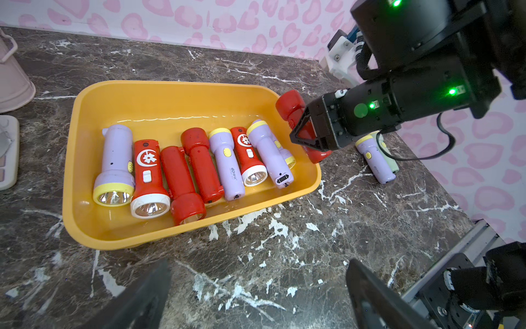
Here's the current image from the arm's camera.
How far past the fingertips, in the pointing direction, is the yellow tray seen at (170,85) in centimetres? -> 28.6
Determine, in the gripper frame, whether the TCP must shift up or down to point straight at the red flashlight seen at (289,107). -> up
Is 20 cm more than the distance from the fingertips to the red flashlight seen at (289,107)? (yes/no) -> No.
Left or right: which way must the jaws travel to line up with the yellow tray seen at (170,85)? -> left
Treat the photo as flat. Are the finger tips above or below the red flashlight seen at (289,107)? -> Below.
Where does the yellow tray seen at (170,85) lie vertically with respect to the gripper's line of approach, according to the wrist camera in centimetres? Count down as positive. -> -5.6
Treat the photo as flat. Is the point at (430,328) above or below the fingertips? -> Below.
